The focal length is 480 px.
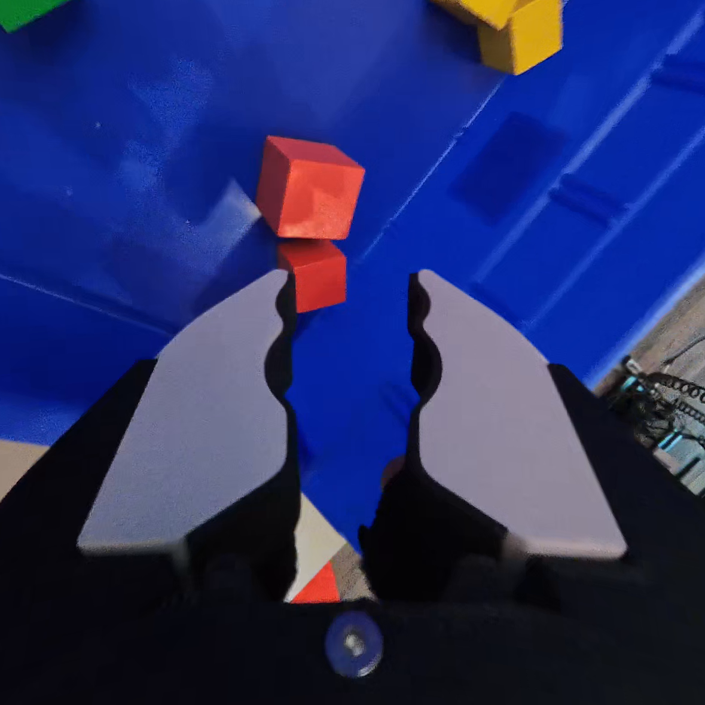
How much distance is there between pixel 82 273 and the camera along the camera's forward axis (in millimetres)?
156

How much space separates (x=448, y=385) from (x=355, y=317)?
0.363ft

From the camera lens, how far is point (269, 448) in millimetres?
77

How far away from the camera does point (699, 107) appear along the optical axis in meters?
0.136

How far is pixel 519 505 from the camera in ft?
0.229

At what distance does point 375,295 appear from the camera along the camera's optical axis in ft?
0.633

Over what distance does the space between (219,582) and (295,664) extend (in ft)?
0.047

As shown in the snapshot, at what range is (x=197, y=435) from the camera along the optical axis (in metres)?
0.079

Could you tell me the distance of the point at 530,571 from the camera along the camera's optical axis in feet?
0.214

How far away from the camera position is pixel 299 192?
0.144m

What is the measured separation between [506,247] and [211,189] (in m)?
0.103

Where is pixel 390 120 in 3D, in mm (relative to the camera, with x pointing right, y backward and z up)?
(14, -170, 86)

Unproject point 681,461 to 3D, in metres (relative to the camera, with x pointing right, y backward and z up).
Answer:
(2.360, -3.536, -0.760)

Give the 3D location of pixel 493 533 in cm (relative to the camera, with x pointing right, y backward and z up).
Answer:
(1.9, -6.7, -2.4)

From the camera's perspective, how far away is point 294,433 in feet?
0.264
